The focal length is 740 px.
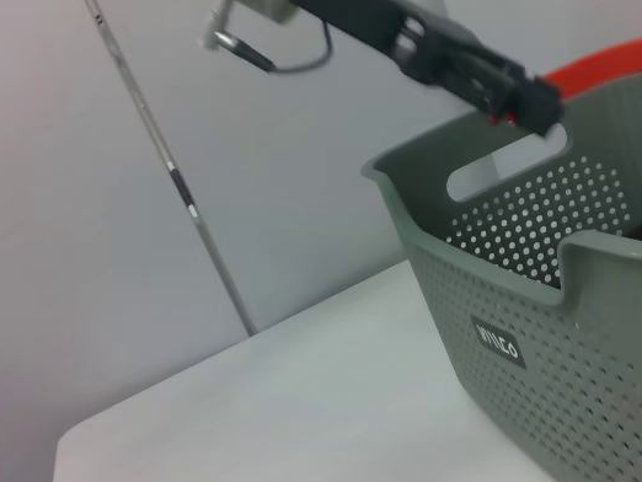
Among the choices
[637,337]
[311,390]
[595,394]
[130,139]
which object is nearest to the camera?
[637,337]

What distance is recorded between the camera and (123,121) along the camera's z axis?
0.770 meters

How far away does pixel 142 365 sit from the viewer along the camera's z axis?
0.845 metres

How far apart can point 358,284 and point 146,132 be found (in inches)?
11.26

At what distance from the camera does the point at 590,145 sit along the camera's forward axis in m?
0.598

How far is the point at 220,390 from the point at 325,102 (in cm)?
32.3

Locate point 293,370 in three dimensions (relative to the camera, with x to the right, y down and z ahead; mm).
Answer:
(-27, 127, 727)

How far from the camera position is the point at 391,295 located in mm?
793

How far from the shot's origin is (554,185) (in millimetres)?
603

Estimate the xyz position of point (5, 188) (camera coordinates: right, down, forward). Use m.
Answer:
(-0.313, -0.052, 0.765)

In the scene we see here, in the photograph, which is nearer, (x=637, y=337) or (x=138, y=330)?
(x=637, y=337)

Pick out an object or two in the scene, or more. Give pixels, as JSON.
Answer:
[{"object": "red block", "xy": [504, 117]}]

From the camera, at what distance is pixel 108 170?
78.0 centimetres

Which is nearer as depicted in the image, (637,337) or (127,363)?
(637,337)

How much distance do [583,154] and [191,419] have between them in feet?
1.422

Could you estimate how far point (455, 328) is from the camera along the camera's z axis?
1.630 feet

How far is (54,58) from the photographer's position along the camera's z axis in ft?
2.427

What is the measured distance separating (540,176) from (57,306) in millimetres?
517
